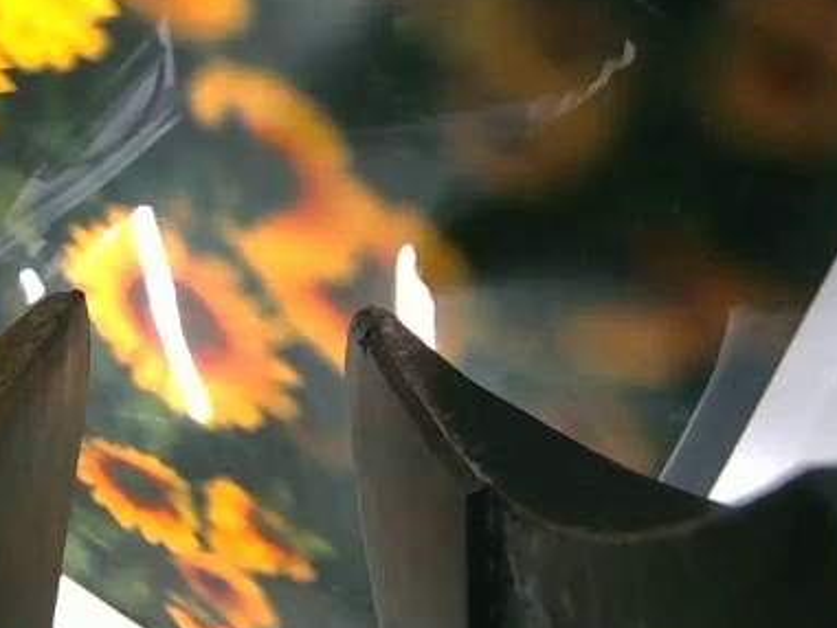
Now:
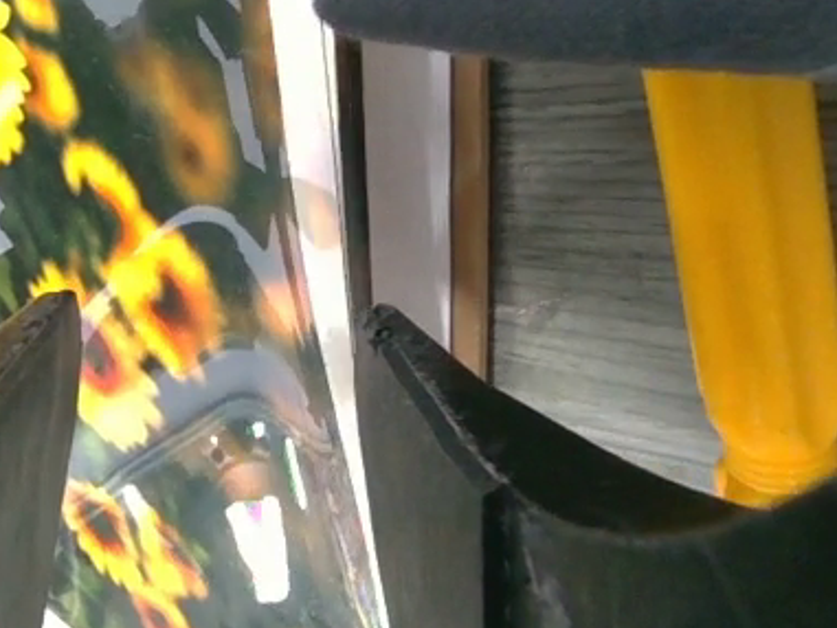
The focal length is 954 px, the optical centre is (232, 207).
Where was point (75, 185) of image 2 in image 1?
[211, 118]
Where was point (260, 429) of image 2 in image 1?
hidden
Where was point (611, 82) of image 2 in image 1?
out of view
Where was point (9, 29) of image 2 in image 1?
out of view
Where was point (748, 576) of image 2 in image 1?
on the gripper
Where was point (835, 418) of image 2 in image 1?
out of view
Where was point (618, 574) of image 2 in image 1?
on the gripper
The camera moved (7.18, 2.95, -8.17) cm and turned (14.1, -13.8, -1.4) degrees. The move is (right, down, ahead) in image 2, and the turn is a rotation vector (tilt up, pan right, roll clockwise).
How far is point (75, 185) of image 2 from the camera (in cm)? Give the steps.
In image 1: (211, 118)
Lens distortion: small
Corrected for the turn = (211, 118) rotated by (-14.1, 13.8, 1.4) degrees = (445, 358)
Disparity in x = 445 - 75 = 370 px
Pixels from centre = 445 - 232 = 213 px
Depth = (focal length * move right - pixels from centre * move ahead) / disparity = (954 * 7.18 - 213 * (-8.17)) / 370 = (6849.72 - (-1740.21)) / 370 = 8589.93 / 370 = 23.2 cm
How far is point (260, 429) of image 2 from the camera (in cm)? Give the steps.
In image 1: hidden, so can't triangulate
Estimated depth ≈ 21.5 cm
